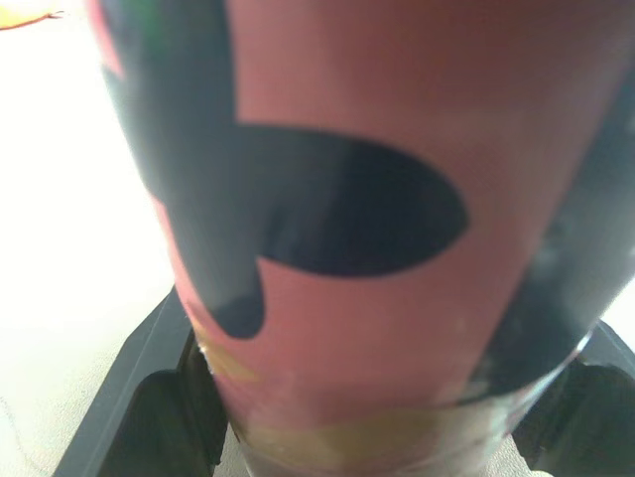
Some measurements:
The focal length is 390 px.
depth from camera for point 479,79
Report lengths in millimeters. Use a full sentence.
The distance between the camera and point 479,79 comes out to 35 mm.
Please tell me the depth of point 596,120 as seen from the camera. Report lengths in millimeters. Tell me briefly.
Measured from the camera, point 596,120 is 38 mm away.
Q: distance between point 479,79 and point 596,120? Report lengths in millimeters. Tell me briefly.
Between point 479,79 and point 596,120, the distance is 13 mm.
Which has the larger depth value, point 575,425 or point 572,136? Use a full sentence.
Given point 575,425 and point 572,136, the farther one from the lens is point 575,425.
